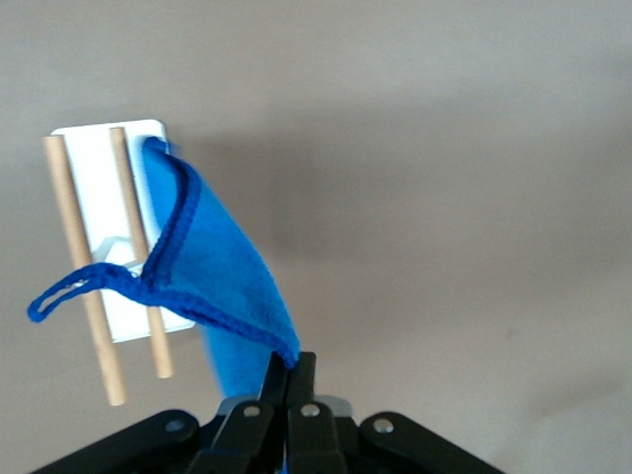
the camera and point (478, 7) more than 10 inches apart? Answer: yes
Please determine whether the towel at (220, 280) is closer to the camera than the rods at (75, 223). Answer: yes
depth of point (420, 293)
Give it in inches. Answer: Close to 23.8 inches.
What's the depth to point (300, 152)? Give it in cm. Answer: Depth: 51.0 centimetres.
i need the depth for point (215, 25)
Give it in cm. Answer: Maybe 45.2 centimetres.
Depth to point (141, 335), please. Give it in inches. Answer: 19.8 inches or so.
